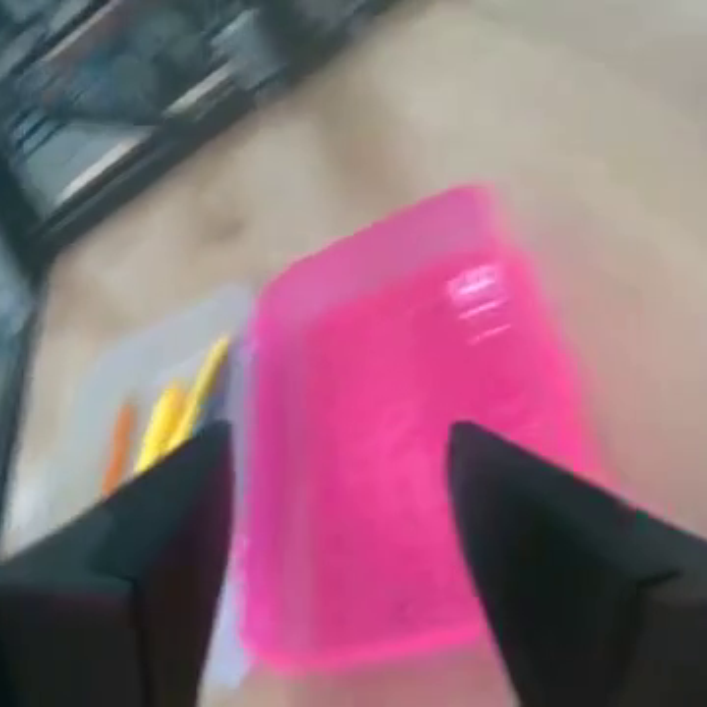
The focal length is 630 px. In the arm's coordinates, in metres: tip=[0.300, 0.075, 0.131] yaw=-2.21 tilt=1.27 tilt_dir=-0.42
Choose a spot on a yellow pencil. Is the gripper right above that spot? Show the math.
Yellow pencil: at (165, 411)
Going straight down, the gripper lands at: (585, 702)
Error right in the image ≈ -0.176 m
Error up in the image ≈ 0.185 m
Image right, in the arm's axes = (cos(yaw), sin(yaw)) = (cos(-2.21), sin(-2.21)) = (-0.597, -0.803)
Image up, in the arm's axes = (-sin(yaw), cos(yaw)) = (0.803, -0.597)
Move = error right * image right + error up * image up = -0.176 * (-0.597, -0.803) + 0.185 * (0.803, -0.597) = (0.254, 0.031) m
Target = tip + move = (0.300, 0.075) + (0.254, 0.031) = (0.554, 0.106) m
Length of the move = sqrt(0.254^2 + 0.031^2) = 0.256 m
Lined up (within 0.02 m)? 0.256 >= 0.02, so no
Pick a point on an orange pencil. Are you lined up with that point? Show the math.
Orange pencil: at (122, 431)
Going straight down, the gripper lands at: (585, 702)
Error right in the image ≈ -0.221 m
Error up in the image ≈ 0.197 m
Image right, in the arm's axes = (cos(yaw), sin(yaw)) = (cos(-2.21), sin(-2.21)) = (-0.597, -0.803)
Image up, in the arm's axes = (-sin(yaw), cos(yaw)) = (0.803, -0.597)
Move = error right * image right + error up * image up = -0.221 * (-0.597, -0.803) + 0.197 * (0.803, -0.597) = (0.290, 0.060) m
Target = tip + move = (0.300, 0.075) + (0.290, 0.060) = (0.590, 0.135) m
Length of the move = sqrt(0.290^2 + 0.060^2) = 0.296 m
Lined up (within 0.02 m)? 0.296 >= 0.02, so no
